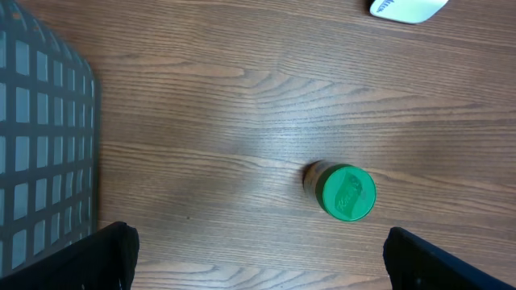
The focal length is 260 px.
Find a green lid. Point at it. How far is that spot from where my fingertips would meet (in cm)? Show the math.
Where the fingertips would meet: pixel (257, 238), depth ≈ 9.5 cm
Green lid: pixel (350, 188), depth ≈ 30.3 cm
Forward = object depth - fingertip depth = 30.3 - 9.5 = 20.8 cm
Right of the fingertips ≈ 10.6 cm
Down from the fingertips ≈ 1.6 cm
Straight-line distance = √(forward² + right² + down²) = √(20.8² + 10.6² + 1.6²) = 23.4 cm
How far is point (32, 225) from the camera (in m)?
0.209
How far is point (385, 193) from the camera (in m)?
0.395
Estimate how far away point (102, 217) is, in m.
0.359
